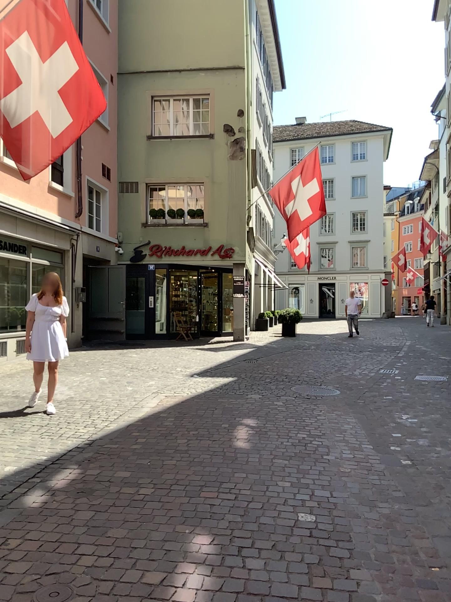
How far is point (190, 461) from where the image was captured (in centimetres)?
411

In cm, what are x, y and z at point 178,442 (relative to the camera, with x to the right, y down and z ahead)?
(-44, 131, 458)

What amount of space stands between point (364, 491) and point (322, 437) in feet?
3.87

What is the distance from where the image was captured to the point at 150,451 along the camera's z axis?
434cm

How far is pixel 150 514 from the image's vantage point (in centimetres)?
312

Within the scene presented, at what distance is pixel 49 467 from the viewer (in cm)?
399

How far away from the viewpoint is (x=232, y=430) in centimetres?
491

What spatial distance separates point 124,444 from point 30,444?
0.86 metres

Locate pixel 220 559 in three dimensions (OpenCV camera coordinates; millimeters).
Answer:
(-29, 1347, 2590)

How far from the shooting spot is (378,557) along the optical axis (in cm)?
266

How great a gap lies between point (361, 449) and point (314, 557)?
1.97 meters

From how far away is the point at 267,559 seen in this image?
260cm

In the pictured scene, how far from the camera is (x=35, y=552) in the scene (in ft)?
8.82

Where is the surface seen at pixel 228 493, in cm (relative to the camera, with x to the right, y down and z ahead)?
(1, 135, 346)

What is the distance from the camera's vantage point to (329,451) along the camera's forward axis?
172 inches
